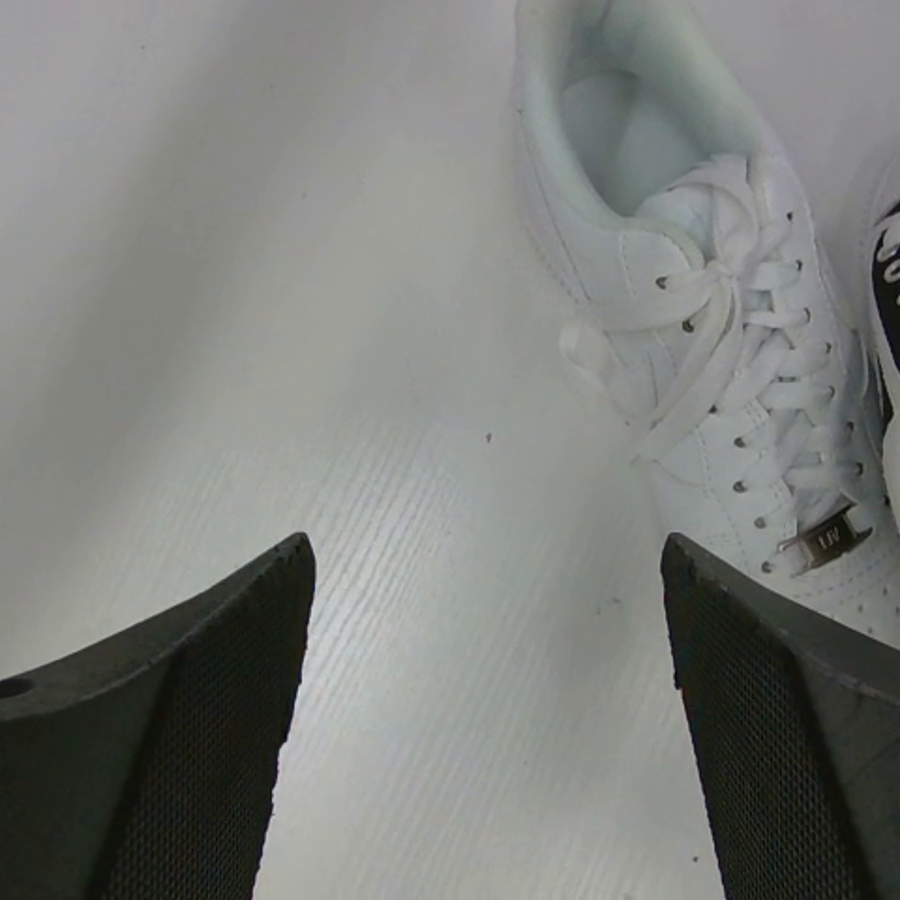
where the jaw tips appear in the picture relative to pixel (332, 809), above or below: above
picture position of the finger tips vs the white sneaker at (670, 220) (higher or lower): lower
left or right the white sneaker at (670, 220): right
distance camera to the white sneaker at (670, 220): 202 mm
